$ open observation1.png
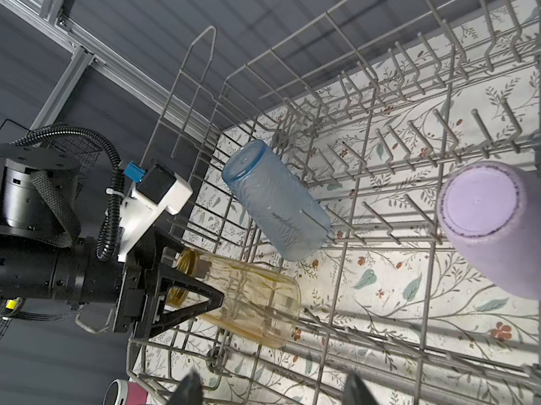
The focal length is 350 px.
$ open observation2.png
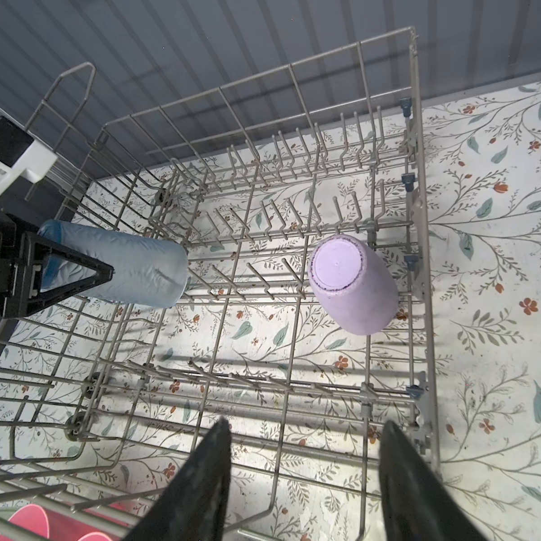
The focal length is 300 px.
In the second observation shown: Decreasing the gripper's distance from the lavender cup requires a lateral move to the right.
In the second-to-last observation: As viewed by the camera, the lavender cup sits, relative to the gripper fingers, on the right.
